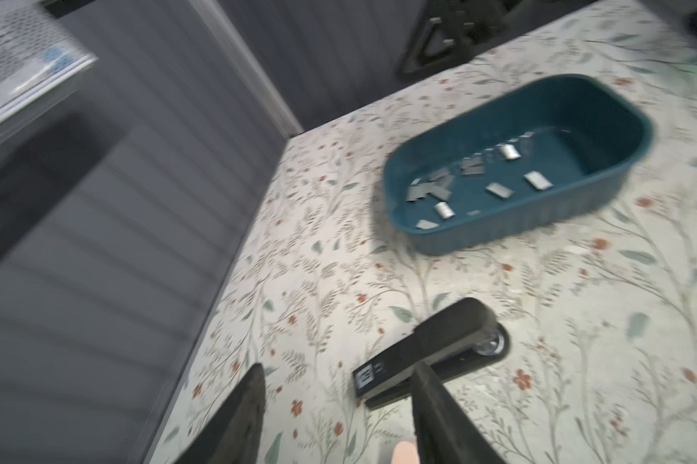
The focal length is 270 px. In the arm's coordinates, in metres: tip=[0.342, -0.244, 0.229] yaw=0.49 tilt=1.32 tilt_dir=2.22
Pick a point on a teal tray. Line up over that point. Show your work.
Teal tray: pixel (534, 221)
Spot straight below the gripper: (468, 463)
Error right in the picture ~ 0.133 m
Error up in the picture ~ 0.171 m
Picture right, in the arm's axes = (cos(yaw), sin(yaw)) = (cos(0.49), sin(0.49)) = (0.882, 0.471)
Picture up, in the arm's axes = (-sin(yaw), cos(yaw)) = (-0.471, 0.882)
Move = error right * picture right + error up * picture up = 0.133 * (0.882, 0.471) + 0.171 * (-0.471, 0.882) = (0.037, 0.213) m
Target = tip + move = (0.342, -0.244) + (0.037, 0.213) = (0.379, -0.031) m
Length of the move = sqrt(0.037**2 + 0.213**2) = 0.216 m
Lined up to begin with (within 0.02 m)? 0.216 >= 0.02, so no
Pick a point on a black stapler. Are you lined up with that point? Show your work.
Black stapler: pixel (430, 349)
Spot straight below the gripper: (468, 463)
Error right in the picture ~ 0.003 m
Error up in the picture ~ 0.065 m
Picture right, in the arm's axes = (cos(yaw), sin(yaw)) = (cos(0.49), sin(0.49)) = (0.882, 0.471)
Picture up, in the arm's axes = (-sin(yaw), cos(yaw)) = (-0.471, 0.882)
Move = error right * picture right + error up * picture up = 0.003 * (0.882, 0.471) + 0.065 * (-0.471, 0.882) = (-0.028, 0.059) m
Target = tip + move = (0.342, -0.244) + (-0.028, 0.059) = (0.314, -0.185) m
Length of the move = sqrt((-0.028)**2 + 0.059**2) = 0.065 m
Lined up (within 0.02 m)? 0.065 >= 0.02, so no
